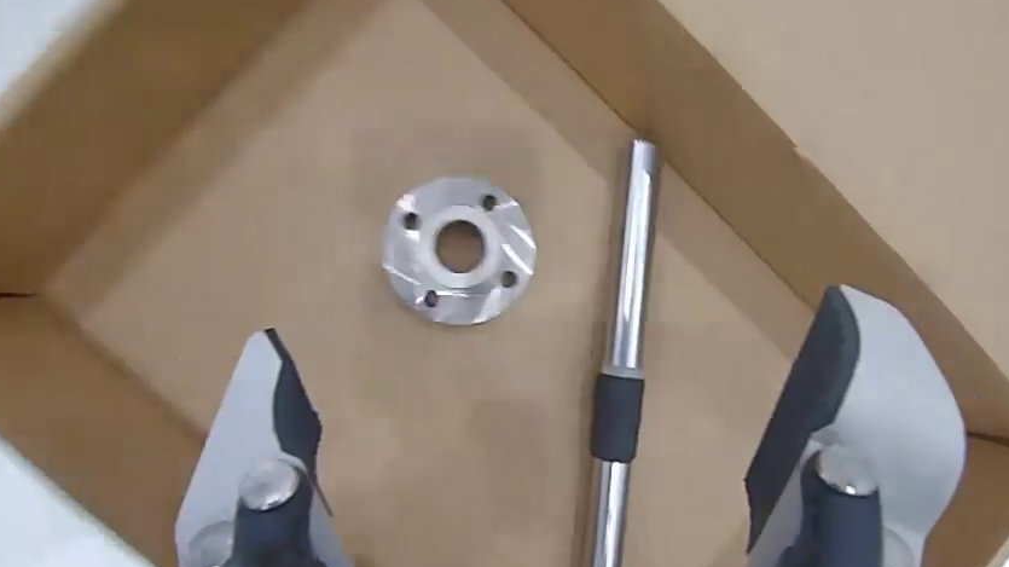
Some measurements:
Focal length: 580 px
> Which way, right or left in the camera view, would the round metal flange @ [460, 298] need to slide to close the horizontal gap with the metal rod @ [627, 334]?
right
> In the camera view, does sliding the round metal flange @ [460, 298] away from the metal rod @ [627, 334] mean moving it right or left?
left
